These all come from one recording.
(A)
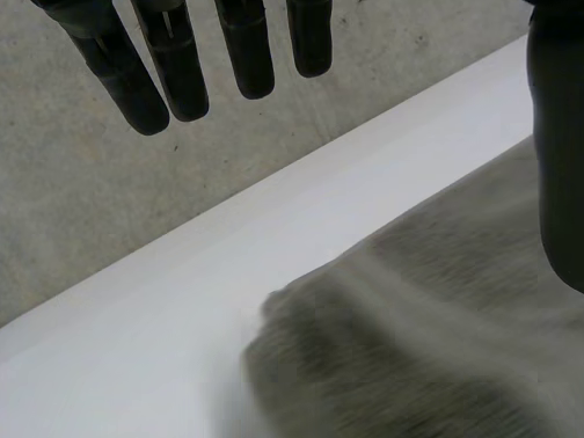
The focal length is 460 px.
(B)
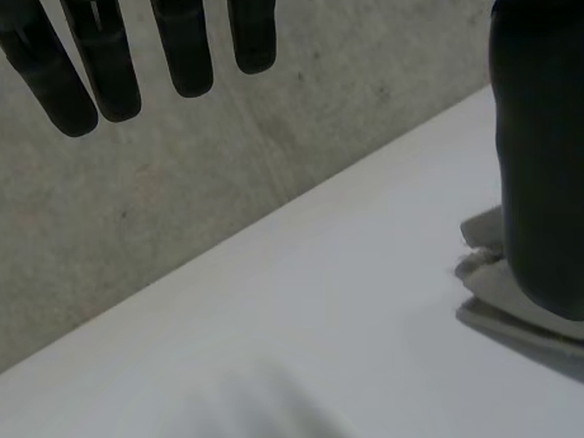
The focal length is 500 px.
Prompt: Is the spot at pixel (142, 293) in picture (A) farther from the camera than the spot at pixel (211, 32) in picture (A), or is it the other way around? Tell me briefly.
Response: My answer is the spot at pixel (211, 32) in picture (A).

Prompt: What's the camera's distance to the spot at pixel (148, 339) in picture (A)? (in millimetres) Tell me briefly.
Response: I'd estimate 387 millimetres.

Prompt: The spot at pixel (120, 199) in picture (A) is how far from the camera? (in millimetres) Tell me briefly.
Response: Around 643 millimetres.

